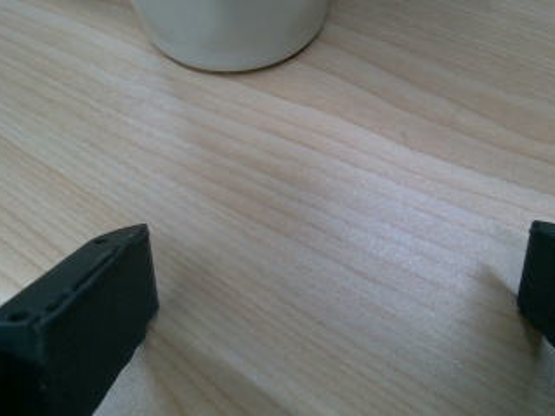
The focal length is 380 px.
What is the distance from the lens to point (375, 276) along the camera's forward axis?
0.10 metres

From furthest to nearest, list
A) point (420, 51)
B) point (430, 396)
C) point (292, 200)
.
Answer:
point (420, 51), point (292, 200), point (430, 396)

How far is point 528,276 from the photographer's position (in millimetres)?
79

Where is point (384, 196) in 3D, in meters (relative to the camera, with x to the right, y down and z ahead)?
(0.033, -0.003, 0.113)

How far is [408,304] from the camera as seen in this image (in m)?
0.10

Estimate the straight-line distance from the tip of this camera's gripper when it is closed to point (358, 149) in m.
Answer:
0.03

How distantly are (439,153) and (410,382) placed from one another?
70 millimetres

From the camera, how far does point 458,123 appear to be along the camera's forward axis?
0.12 metres

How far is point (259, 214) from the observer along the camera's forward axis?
0.11 m

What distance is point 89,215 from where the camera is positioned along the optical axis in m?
0.12

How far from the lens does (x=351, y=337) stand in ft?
0.31

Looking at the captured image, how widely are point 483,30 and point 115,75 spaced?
14.2cm

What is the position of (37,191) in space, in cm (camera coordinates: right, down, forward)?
(-7.4, -0.5, 12.1)

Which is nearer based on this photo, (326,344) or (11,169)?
(326,344)

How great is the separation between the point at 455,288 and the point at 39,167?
13.1 centimetres

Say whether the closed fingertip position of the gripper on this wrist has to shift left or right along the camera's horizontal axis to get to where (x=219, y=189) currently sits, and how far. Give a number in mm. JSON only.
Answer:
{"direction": "left", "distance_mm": 35}

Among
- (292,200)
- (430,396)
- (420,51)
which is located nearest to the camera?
(430,396)

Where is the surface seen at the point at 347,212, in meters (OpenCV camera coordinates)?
(0.021, 0.001, 0.111)

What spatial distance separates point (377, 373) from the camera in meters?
0.09

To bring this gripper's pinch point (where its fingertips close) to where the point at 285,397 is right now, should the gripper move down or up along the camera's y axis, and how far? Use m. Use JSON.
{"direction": "down", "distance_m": 0.039}

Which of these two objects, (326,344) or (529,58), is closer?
(326,344)

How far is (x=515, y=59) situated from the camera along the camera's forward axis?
0.14 m

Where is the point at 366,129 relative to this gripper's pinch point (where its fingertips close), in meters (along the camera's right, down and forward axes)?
(0.013, -0.033, 0.013)

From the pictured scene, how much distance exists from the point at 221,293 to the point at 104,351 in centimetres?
3.9
